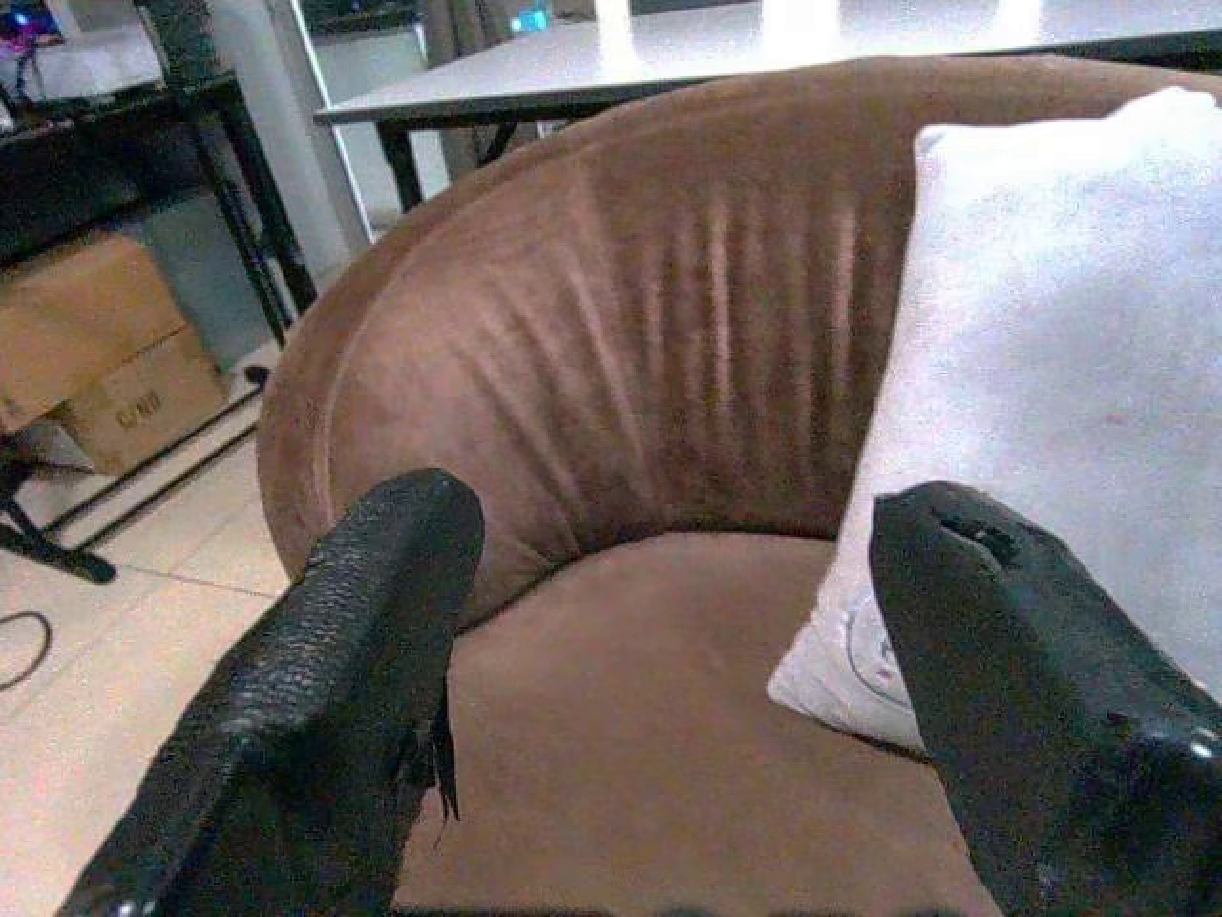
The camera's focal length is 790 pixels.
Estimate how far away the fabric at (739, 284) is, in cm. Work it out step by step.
Actual span: about 40.2 cm
Edge pixels: (692, 90), (800, 534)
Span in the image = sqrt((800 - 692)^2 + (534 - 90)^2) = 457 px
Depth = focal length * actual span / span in the image = 790 * 40.2 / 457 = 69.5 cm
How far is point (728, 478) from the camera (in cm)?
69.3
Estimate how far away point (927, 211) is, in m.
0.508
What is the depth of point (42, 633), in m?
1.290
